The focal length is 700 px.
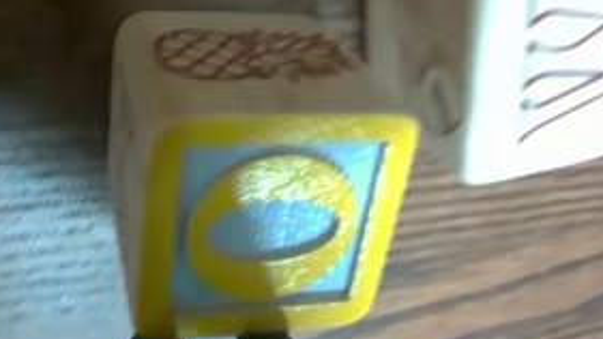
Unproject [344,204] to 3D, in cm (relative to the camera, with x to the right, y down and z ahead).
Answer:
(0.4, 0.4, 7.8)

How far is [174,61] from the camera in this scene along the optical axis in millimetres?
80

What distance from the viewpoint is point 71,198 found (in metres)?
0.103

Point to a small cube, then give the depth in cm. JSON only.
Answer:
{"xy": [260, 224], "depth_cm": 7.6}

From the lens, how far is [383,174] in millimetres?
78

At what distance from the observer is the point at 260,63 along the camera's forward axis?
8.2cm

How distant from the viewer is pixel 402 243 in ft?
0.426

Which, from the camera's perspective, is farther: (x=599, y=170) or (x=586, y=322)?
(x=586, y=322)

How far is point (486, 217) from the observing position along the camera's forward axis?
0.133m

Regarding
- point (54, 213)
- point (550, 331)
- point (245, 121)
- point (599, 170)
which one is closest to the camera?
point (245, 121)

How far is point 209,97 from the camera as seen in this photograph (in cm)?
7.3

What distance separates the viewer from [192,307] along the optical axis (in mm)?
80

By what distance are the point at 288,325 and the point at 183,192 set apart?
0.076 feet

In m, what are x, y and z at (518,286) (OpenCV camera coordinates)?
(0.042, 0.022, 0.146)

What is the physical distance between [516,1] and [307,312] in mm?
42

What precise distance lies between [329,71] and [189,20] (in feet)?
0.071

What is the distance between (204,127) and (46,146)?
0.039 meters

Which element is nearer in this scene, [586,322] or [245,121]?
[245,121]
